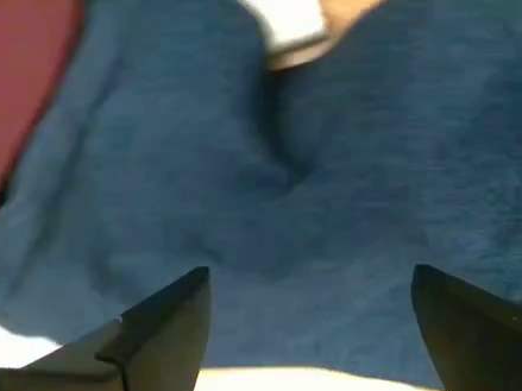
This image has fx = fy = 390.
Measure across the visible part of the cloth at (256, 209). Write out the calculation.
Actual size ≈ 14.1 cm
Endpoints: (256, 24), (256, 365)
Size in pixels = 365 - 24 = 341 px
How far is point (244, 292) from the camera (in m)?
0.162
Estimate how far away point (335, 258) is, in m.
0.154
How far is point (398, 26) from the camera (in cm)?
13.4
